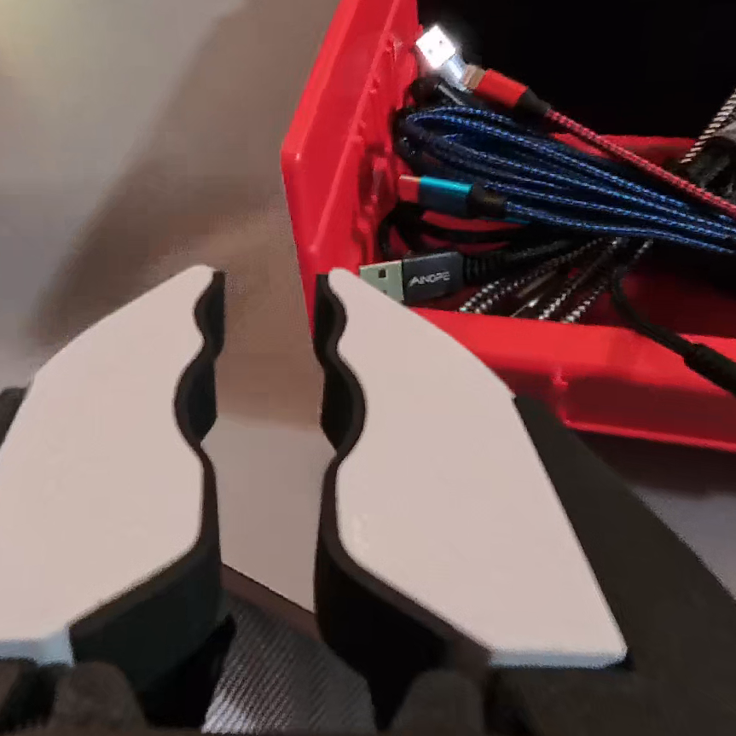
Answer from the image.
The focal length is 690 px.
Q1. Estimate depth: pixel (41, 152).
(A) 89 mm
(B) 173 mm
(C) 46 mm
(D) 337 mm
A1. (D) 337 mm

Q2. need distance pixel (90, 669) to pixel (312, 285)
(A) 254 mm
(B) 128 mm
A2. (B) 128 mm

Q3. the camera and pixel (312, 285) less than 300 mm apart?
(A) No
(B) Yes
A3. (B) Yes

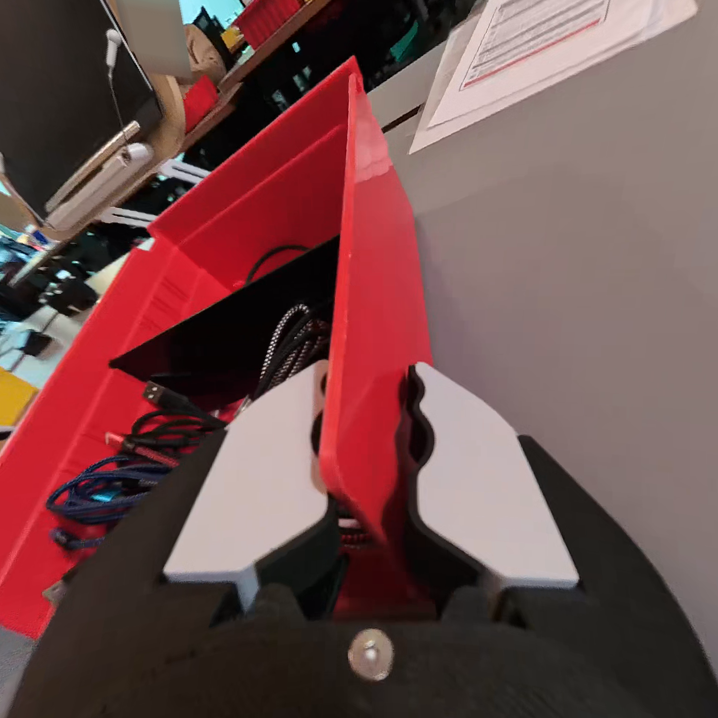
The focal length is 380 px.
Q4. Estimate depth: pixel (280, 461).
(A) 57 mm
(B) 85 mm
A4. (B) 85 mm

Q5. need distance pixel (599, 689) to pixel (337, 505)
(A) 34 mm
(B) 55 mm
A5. (B) 55 mm

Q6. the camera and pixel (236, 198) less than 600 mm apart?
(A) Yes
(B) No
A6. (A) Yes

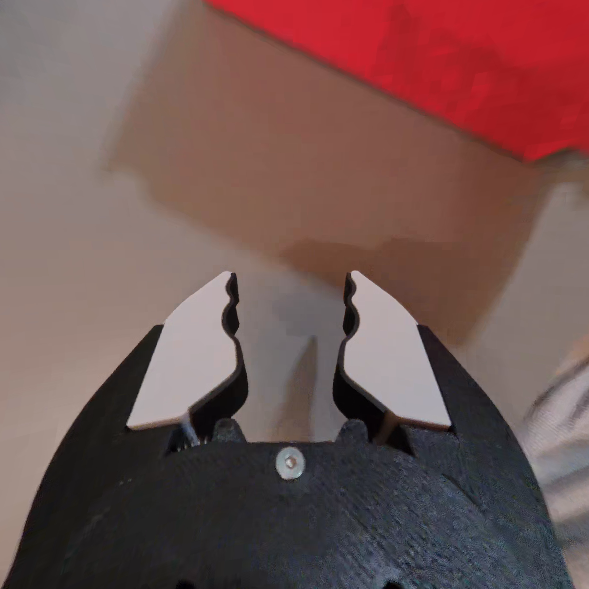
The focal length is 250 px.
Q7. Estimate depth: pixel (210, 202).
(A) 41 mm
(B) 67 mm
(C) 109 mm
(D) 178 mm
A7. (D) 178 mm

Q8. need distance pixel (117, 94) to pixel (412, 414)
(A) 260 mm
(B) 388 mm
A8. (A) 260 mm

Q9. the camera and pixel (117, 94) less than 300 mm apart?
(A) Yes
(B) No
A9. (A) Yes

